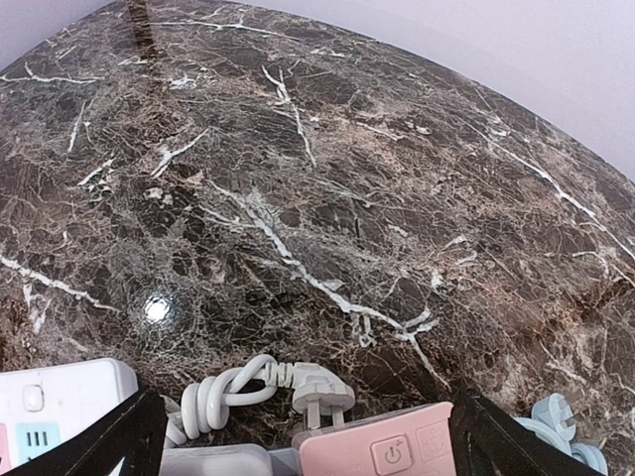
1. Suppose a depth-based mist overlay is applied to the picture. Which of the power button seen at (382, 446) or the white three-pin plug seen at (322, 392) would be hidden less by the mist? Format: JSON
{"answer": "the power button"}
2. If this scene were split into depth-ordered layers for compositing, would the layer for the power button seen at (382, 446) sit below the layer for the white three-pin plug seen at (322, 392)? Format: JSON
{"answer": "no"}
